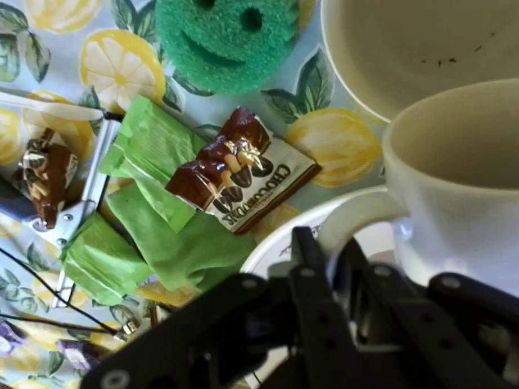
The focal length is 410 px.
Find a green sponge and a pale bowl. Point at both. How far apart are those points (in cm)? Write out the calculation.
Green sponge: at (225, 51), depth ≈ 29.2 cm
Pale bowl: at (365, 62), depth ≈ 26.6 cm
Difference across the image ≈ 9.3 cm
Depth difference = 29.2 - 26.6 = 2.6 cm
Straight-line distance = √(difference across the image² + depth difference²) = √(9.3² + 2.6²) = 9.7 cm
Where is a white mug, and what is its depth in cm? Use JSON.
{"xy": [496, 247], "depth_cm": 12.6}
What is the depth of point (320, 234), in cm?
15.3
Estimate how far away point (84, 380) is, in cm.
8.1
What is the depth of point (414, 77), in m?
0.275
